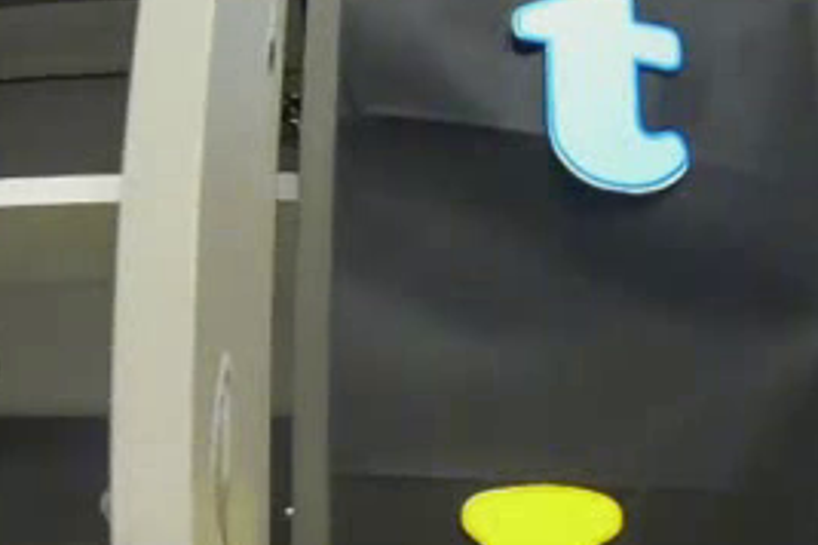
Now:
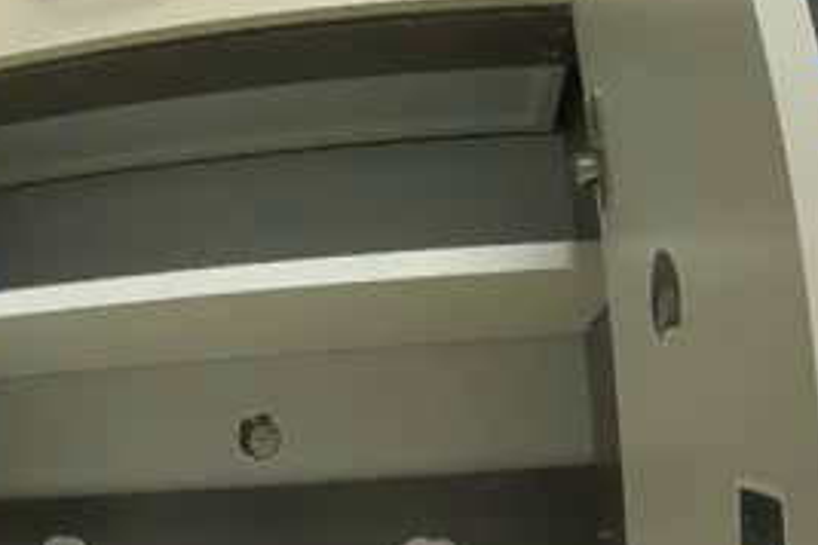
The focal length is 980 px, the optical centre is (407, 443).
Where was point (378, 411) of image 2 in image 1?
[95, 348]
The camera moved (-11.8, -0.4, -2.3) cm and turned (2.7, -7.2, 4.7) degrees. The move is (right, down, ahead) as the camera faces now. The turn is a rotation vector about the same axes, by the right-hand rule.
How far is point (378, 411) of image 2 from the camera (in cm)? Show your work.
In image 1: (95, 348)
Lens distortion: too large to triangulate
Depth ≈ 71.6 cm
